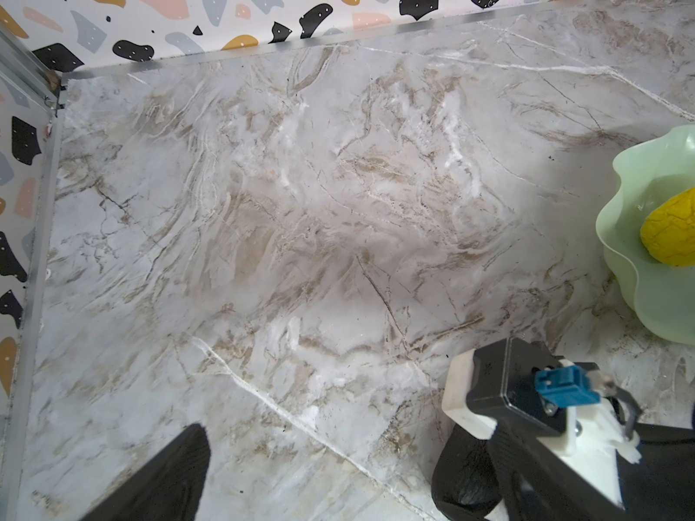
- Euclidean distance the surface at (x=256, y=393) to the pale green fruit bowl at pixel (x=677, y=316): 40.8 centimetres
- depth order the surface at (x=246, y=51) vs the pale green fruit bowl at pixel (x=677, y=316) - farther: The surface at (x=246, y=51)
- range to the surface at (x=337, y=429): 25.9 centimetres
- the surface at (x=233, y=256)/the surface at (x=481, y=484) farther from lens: The surface at (x=233, y=256)
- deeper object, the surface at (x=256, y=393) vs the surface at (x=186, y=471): The surface at (x=256, y=393)
